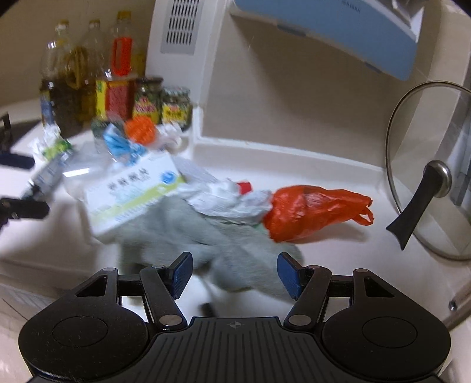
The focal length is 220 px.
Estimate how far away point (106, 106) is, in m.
0.414
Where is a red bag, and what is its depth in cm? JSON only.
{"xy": [309, 209], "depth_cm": 24.6}
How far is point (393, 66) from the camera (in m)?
0.222
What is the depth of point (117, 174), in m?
0.243
